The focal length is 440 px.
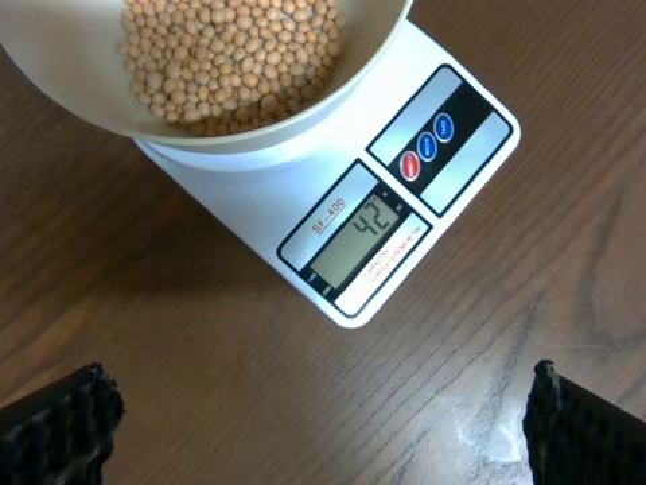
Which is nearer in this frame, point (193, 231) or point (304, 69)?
point (304, 69)

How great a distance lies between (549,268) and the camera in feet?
0.826

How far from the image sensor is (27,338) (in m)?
0.248

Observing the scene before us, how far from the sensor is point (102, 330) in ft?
0.816

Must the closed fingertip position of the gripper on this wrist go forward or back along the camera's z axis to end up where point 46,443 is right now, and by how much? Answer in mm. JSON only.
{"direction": "back", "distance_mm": 19}

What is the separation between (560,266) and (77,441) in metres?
0.251

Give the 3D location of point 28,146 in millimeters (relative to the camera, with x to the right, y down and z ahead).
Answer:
(-175, -57, 260)

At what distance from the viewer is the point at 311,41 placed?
0.220m

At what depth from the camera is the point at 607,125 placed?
0.261 m

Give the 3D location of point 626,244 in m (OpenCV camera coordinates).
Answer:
(0.179, 0.001, 0.253)

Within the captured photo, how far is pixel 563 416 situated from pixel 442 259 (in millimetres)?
171

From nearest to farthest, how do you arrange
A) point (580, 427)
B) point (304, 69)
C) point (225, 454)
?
point (580, 427), point (304, 69), point (225, 454)

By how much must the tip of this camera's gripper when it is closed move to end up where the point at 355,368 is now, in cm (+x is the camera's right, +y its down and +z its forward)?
(1.9, 3.7, 15.1)

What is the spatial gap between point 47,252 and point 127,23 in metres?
0.135

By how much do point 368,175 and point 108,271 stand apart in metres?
0.158

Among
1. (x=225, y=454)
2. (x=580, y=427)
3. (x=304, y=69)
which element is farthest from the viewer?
(x=225, y=454)

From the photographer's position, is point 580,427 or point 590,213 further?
point 590,213

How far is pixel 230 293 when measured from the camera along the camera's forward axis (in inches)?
9.87

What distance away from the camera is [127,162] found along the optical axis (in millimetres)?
259

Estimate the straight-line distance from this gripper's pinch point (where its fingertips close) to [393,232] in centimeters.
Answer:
15.4

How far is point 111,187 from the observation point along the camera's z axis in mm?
257

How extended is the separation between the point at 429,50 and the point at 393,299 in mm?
143

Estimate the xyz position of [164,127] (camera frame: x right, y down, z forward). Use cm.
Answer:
(-7.5, -5.5, 20.9)

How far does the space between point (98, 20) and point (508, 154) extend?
22.7 centimetres

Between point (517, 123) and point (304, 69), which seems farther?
point (517, 123)

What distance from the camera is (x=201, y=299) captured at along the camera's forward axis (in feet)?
0.822

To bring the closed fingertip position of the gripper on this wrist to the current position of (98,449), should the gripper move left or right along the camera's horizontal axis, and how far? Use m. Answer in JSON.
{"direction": "left", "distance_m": 0.049}
